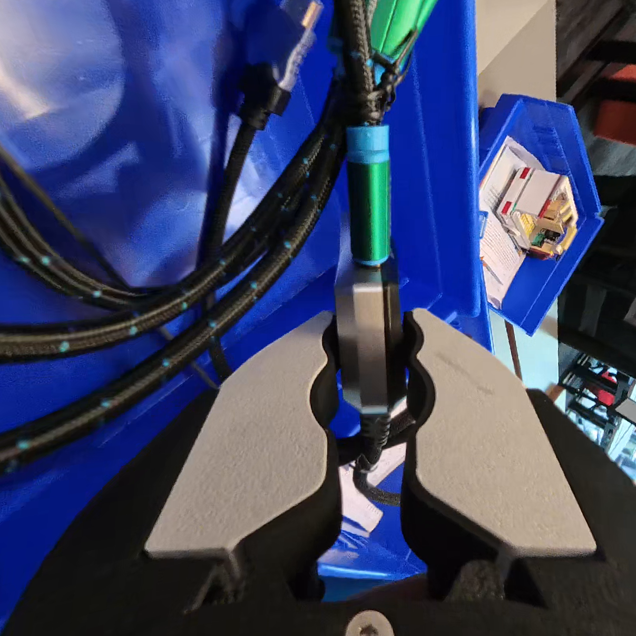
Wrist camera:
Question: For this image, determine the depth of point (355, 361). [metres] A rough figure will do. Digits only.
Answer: 0.11

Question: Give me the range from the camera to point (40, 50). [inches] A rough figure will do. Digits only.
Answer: 7

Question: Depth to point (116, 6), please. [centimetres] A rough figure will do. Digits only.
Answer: 18

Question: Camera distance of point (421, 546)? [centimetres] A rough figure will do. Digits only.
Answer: 7

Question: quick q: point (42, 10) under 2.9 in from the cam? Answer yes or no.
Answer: no

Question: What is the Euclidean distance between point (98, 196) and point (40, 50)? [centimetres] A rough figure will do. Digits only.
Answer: 5

